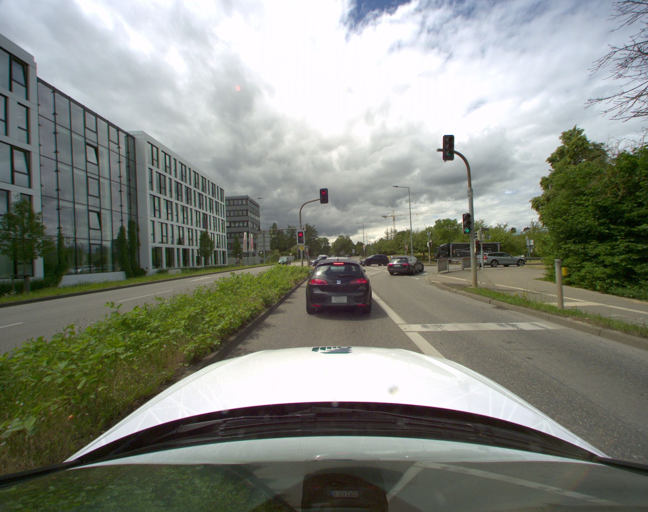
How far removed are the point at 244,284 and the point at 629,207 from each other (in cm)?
1461

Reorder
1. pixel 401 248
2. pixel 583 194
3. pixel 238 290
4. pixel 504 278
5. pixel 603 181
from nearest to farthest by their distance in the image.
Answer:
pixel 238 290 → pixel 603 181 → pixel 583 194 → pixel 504 278 → pixel 401 248

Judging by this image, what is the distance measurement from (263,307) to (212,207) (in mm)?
50710

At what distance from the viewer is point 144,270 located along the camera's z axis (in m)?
31.7

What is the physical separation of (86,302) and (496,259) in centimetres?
2919

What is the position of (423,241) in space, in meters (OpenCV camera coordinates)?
(17.74, -2.40, 45.14)

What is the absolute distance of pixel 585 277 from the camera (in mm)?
9785

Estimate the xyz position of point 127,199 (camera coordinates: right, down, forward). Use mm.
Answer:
(-26338, -7097, 31826)

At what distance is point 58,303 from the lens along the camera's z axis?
905 centimetres

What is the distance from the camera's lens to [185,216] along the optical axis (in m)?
41.2

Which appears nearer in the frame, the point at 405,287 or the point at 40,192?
the point at 405,287

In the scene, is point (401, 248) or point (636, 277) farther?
point (401, 248)

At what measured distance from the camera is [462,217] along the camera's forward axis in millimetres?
9827

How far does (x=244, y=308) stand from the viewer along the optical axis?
5368 millimetres

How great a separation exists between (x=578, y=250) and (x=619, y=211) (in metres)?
1.83

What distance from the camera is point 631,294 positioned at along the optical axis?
8269 millimetres

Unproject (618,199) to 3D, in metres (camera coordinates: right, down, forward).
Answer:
(11.92, -2.23, 9.96)

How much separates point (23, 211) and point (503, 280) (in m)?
28.9

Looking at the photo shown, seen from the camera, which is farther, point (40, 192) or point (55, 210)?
point (55, 210)

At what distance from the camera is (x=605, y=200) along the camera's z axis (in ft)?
29.4

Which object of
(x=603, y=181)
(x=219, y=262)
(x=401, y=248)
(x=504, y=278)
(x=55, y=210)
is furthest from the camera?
(x=401, y=248)

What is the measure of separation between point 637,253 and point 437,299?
711 cm

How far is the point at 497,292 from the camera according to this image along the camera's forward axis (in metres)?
8.43
